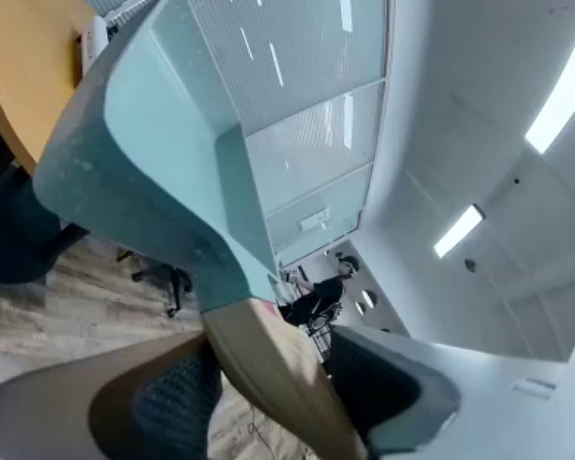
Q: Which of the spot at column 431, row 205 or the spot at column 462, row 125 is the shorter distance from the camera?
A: the spot at column 462, row 125
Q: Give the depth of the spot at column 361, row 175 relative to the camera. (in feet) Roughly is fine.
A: 9 feet
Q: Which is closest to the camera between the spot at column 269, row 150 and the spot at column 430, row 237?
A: the spot at column 269, row 150
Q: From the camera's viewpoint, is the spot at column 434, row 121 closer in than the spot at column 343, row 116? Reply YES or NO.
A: NO
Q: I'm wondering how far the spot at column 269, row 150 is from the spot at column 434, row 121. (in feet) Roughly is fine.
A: 6 feet
